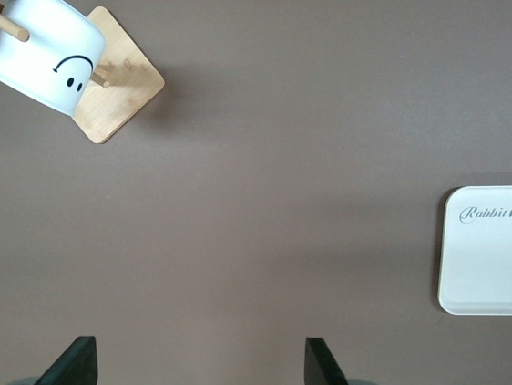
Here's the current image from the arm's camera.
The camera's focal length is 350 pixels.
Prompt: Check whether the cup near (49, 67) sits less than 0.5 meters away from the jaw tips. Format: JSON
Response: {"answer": true}

